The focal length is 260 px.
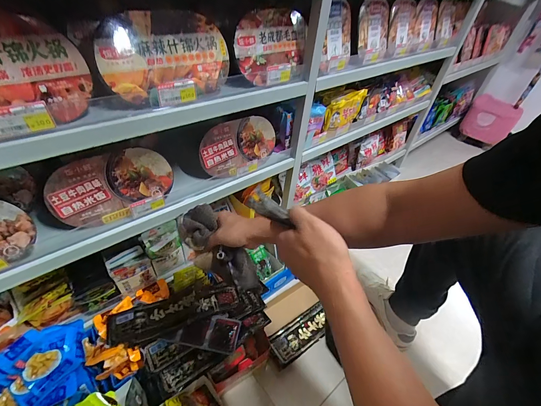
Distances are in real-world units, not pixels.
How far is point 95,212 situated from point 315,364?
2.187ft

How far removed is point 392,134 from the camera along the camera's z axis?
1.181 meters

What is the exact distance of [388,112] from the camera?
3.089ft

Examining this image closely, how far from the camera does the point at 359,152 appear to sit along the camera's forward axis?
1.088 meters

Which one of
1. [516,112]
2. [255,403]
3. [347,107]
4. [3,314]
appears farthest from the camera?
[516,112]

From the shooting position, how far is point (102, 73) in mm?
387

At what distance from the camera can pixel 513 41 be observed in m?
1.079

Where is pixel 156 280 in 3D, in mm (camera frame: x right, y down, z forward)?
(-312, 212, 725)

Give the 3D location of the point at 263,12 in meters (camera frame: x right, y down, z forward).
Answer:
(-0.012, -0.334, 0.465)

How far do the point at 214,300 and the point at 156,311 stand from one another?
13.9 centimetres

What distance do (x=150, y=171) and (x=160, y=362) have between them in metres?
0.413

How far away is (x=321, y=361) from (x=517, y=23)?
1.419m

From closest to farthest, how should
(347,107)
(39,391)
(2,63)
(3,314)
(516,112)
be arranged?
(2,63) < (39,391) < (3,314) < (347,107) < (516,112)

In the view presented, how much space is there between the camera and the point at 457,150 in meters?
1.475

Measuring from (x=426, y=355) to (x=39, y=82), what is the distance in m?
1.046

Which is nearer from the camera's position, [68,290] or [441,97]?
[68,290]

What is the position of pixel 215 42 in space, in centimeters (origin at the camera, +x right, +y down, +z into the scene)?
(-9.6, -28.1, 46.4)

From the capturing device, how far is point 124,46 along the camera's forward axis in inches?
15.27

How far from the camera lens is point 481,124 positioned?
1.263 metres

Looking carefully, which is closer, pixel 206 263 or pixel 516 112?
pixel 206 263

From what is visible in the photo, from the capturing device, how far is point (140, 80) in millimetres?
420

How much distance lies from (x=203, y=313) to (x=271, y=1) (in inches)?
25.88

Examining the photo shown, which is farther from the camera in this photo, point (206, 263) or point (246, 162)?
point (246, 162)
